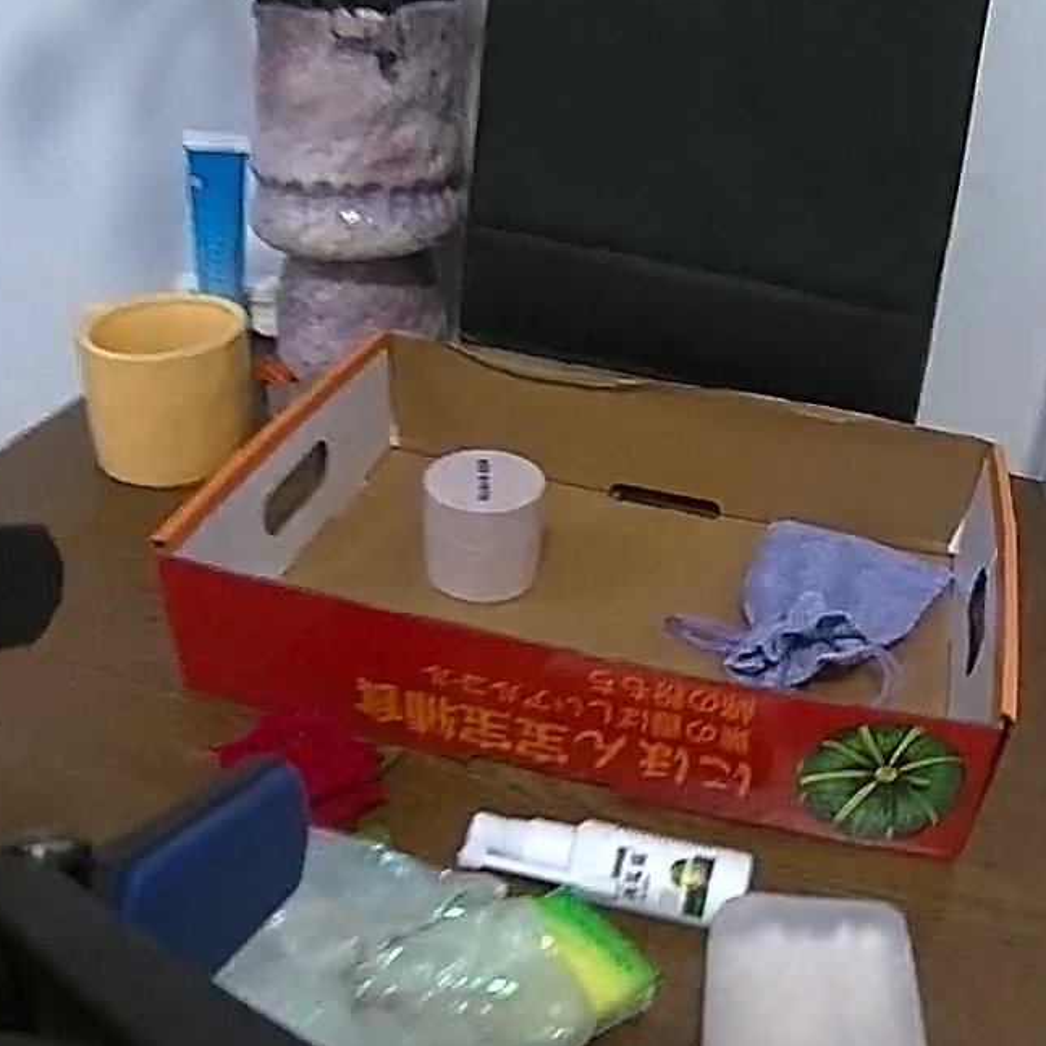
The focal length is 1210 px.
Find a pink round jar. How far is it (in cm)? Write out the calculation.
Position in the image: (484, 526)
Edges: (484, 450), (484, 603)
Span in the image = 603 − 450 = 153 px
True span ≈ 7.1 cm
Depth = focal length × true span / span in the image = 1210 × 7.1 / 153 = 56.2 cm
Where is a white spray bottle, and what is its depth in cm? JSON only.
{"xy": [605, 868], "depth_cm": 38.5}
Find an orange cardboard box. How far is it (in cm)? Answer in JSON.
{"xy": [573, 744], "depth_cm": 43.6}
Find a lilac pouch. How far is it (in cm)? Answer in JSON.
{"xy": [815, 607], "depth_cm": 52.6}
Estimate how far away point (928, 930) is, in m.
0.406
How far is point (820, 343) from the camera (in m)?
0.606
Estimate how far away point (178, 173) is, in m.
0.813
